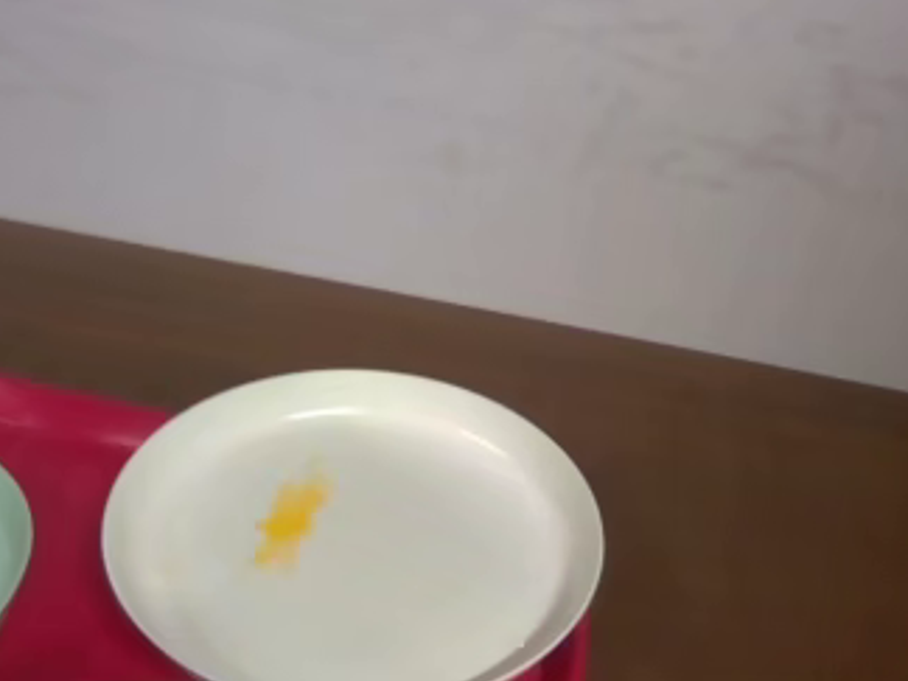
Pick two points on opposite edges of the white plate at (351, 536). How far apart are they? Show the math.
Physical size ~ 18.4 cm
Opposite edges: (123, 473), (585, 610)
Size in pixels = sqrt((585 - 123)**2 + (610 - 473)**2) = 482 px
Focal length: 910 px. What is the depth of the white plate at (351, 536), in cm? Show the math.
Depth = focal length * physical size / size in pixels = 910 * 18.4 / 482 = 34.7 cm
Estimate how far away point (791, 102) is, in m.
0.543
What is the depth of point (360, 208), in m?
0.598
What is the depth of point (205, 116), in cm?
57.7
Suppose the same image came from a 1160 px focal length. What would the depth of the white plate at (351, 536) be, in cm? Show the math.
Depth = focal length * physical size / size in pixels = 1160 * 18.4 / 482 = 44.3 cm
